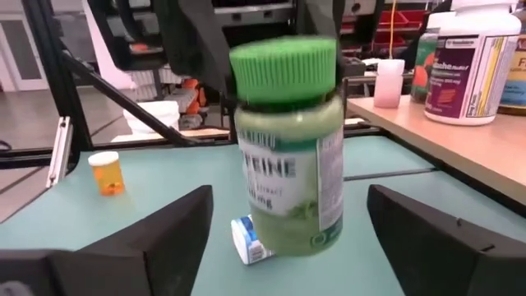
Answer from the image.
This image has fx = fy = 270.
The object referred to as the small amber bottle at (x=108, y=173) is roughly 0.077 m long.
